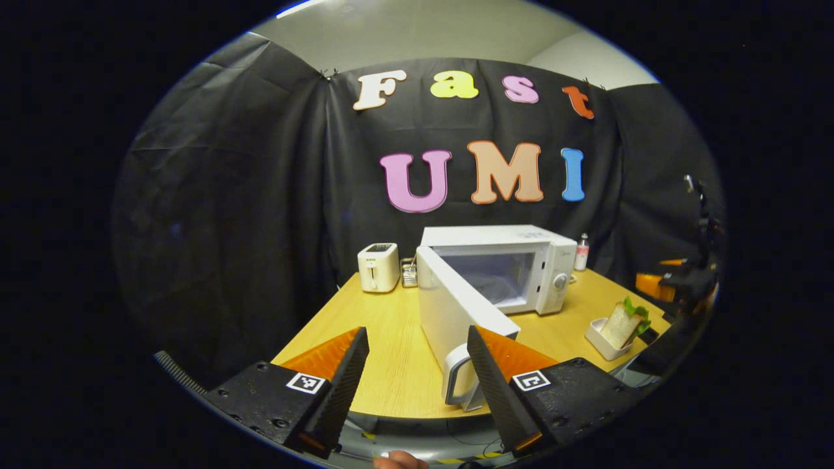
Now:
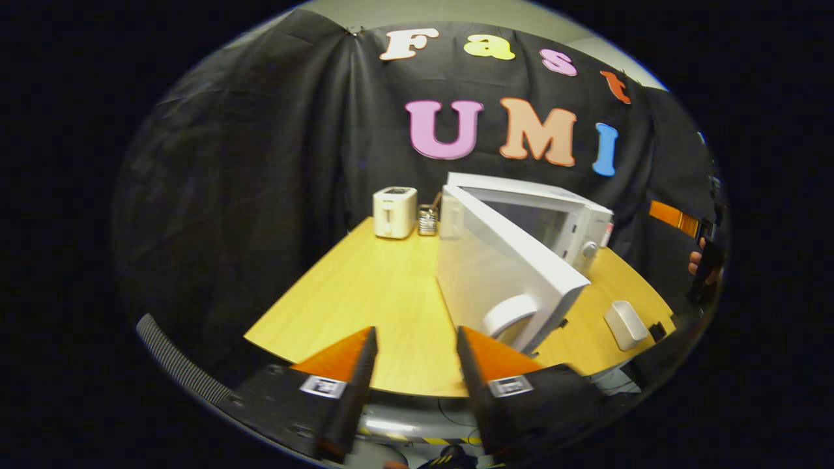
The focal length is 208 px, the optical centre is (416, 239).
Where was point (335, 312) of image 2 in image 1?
hidden
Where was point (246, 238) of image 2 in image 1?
[245, 295]
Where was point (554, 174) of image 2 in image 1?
[525, 209]
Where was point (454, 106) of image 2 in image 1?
[424, 157]
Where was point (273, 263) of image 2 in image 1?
[271, 317]
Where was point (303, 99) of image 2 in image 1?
[285, 160]
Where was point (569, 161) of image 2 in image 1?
[538, 195]
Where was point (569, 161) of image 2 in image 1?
[538, 196]
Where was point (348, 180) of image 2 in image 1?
[333, 237]
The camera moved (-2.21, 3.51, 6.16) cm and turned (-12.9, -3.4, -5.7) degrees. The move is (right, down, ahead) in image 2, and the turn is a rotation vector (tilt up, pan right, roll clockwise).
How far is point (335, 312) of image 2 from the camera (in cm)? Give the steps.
Same point in image 1: hidden, so can't triangulate
Estimated depth ≈ 35.5 cm
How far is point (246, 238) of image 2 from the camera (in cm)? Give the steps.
Same point in image 1: (245, 295)
Lens distortion: too large to triangulate
Estimated depth ≈ 42.1 cm
